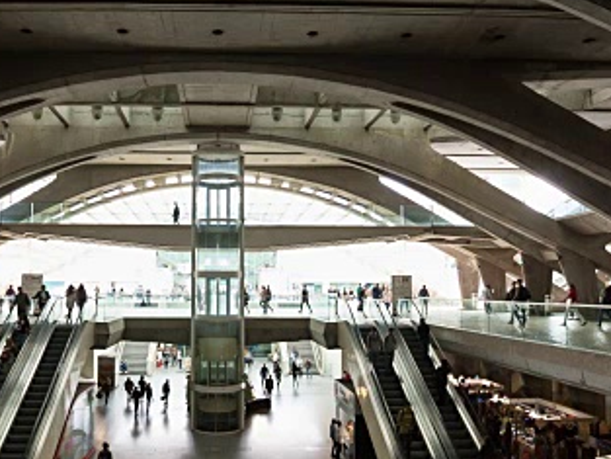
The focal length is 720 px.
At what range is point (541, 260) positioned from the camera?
30056 mm

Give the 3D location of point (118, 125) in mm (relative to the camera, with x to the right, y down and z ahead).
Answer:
(-6275, -3458, 23687)

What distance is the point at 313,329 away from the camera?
2683 centimetres

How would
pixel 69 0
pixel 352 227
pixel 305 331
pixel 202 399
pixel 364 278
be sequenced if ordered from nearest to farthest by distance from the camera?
pixel 69 0, pixel 202 399, pixel 305 331, pixel 352 227, pixel 364 278

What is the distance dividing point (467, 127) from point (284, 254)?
36.9 metres

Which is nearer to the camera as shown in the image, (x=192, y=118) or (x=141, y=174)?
(x=192, y=118)

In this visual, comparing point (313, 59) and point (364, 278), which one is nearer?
point (313, 59)

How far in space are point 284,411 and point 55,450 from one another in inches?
562

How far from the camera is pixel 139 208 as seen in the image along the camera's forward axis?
41.8m

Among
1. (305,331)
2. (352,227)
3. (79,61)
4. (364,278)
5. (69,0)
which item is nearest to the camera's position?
(69,0)

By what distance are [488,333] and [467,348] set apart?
135 centimetres

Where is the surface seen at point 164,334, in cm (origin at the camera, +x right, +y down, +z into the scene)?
(-531, 397, 2664)

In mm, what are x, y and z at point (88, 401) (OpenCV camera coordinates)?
(-6134, 4866, 19703)

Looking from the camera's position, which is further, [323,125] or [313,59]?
[323,125]

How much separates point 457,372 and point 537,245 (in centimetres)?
661

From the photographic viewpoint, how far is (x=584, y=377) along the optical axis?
12481 mm

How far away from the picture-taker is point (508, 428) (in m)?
20.1

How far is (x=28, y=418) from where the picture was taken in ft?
46.0

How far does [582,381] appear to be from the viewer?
12.6 m

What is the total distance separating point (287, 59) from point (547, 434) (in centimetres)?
1161

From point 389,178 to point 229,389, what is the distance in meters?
12.0

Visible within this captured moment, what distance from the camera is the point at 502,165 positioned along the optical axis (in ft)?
106

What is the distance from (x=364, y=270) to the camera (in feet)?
178
